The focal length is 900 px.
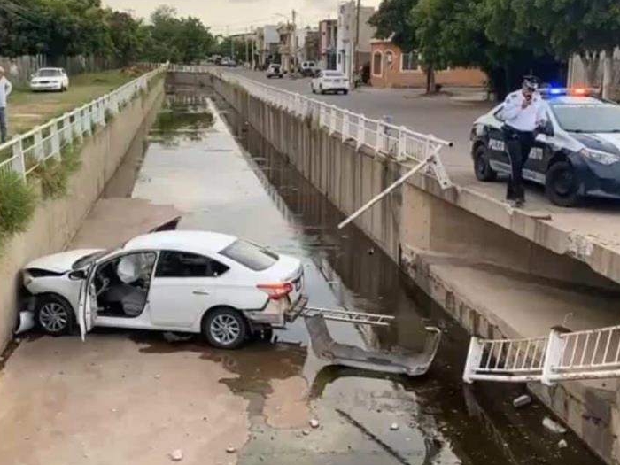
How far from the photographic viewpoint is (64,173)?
1686cm

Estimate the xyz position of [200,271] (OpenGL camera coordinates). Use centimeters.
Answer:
(-140, -50, -1160)

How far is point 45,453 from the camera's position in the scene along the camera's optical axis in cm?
866

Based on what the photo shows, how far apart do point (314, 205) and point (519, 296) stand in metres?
12.3

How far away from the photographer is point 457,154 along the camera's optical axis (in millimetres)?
19365

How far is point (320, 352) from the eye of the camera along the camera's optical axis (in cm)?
1154

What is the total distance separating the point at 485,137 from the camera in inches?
592

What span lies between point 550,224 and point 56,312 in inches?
257

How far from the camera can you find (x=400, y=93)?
56371 mm

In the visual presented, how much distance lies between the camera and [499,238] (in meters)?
15.7

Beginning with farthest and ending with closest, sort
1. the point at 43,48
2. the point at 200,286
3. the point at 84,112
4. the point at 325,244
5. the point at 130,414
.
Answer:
the point at 43,48 > the point at 84,112 > the point at 325,244 > the point at 200,286 > the point at 130,414

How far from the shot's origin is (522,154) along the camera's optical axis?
490 inches

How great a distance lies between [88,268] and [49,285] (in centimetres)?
82

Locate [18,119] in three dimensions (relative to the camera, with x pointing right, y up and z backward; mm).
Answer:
(-9086, 3530, -28109)

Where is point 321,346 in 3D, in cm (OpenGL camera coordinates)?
(15, -147, -1159)

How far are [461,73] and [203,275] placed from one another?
62211 mm

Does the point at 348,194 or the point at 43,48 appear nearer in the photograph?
the point at 348,194

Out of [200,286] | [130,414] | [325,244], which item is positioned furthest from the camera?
[325,244]

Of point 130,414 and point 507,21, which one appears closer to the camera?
point 130,414

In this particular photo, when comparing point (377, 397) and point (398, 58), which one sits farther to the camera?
point (398, 58)

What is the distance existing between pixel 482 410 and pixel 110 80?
2345 inches

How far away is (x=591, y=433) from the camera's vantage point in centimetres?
919

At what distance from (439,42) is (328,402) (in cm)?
3073
